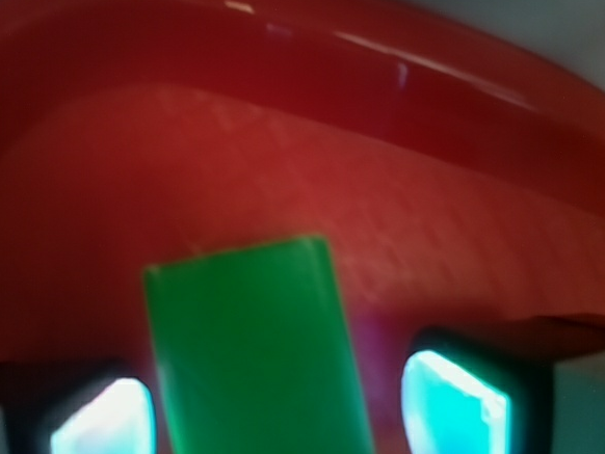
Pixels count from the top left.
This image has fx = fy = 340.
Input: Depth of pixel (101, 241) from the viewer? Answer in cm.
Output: 6.6 centimetres
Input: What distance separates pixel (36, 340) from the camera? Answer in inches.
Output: 2.5 inches
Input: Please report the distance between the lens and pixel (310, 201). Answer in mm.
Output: 72 millimetres
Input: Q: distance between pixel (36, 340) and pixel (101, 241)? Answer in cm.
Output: 2.4 centimetres
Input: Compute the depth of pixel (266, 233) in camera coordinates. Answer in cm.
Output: 7.1 centimetres
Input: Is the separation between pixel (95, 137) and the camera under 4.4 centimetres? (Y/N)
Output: N
